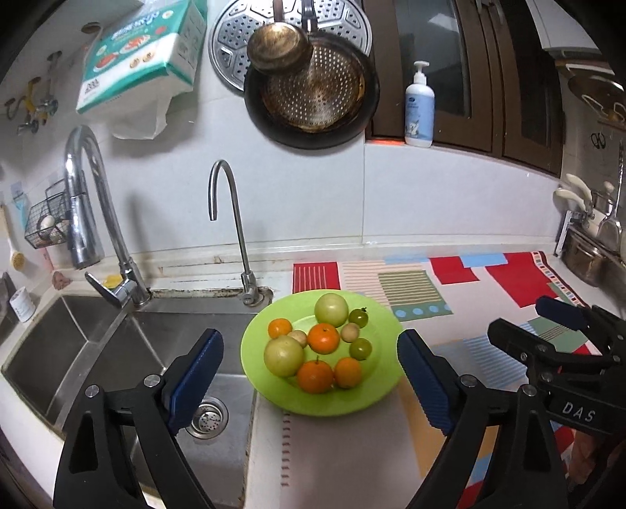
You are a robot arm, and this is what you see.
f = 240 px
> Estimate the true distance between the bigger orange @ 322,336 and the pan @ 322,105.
In the real scene, the bigger orange @ 322,336 and the pan @ 322,105 are separated by 33.9 cm, point to point.
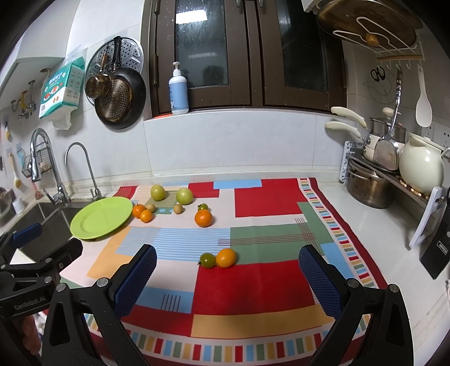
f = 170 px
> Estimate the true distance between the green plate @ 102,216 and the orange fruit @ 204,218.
In the real scene, the green plate @ 102,216 and the orange fruit @ 204,218 are separated by 33.4 cm, point to point.
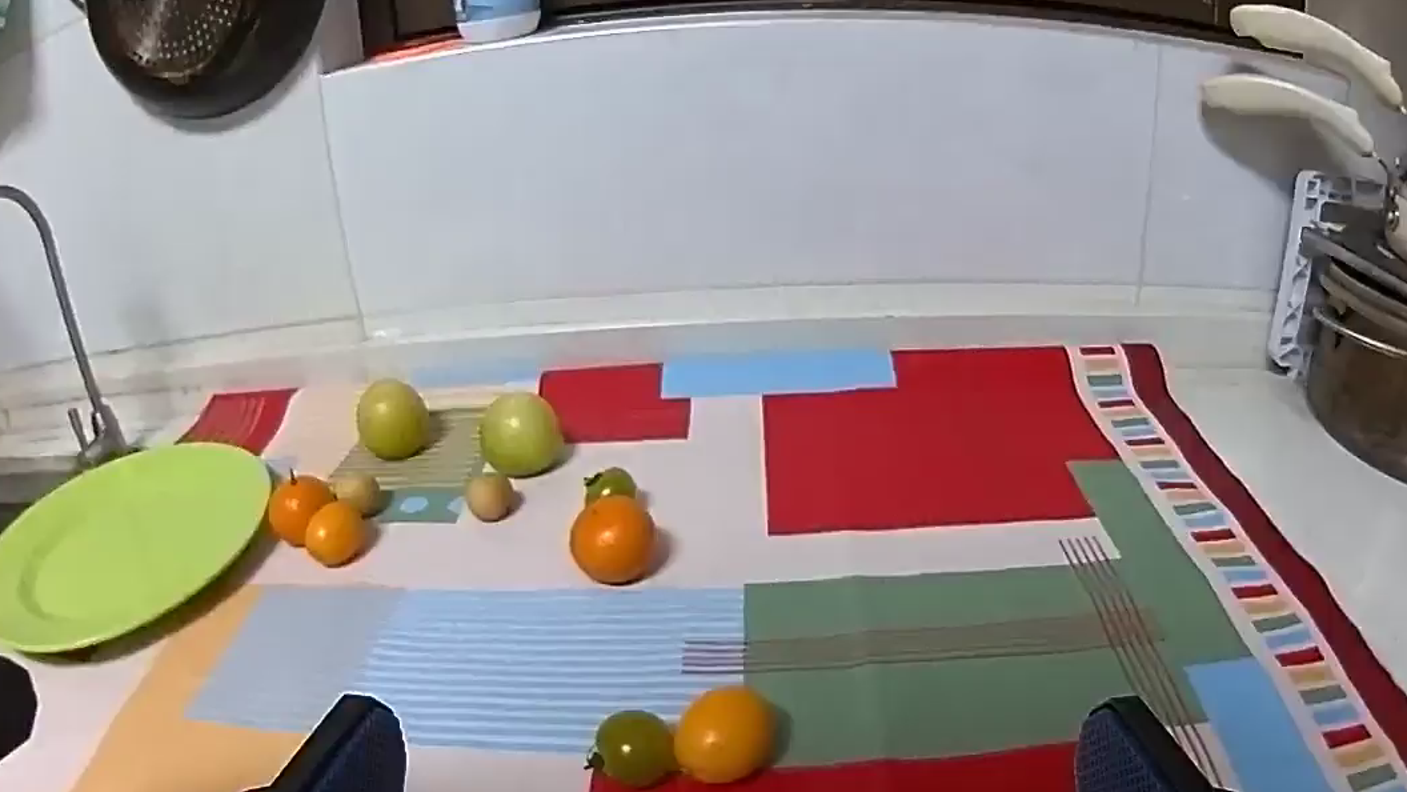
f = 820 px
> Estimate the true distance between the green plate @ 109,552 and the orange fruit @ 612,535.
In the real scene, the green plate @ 109,552 and the orange fruit @ 612,535 are separated by 33.5 cm, point to point.
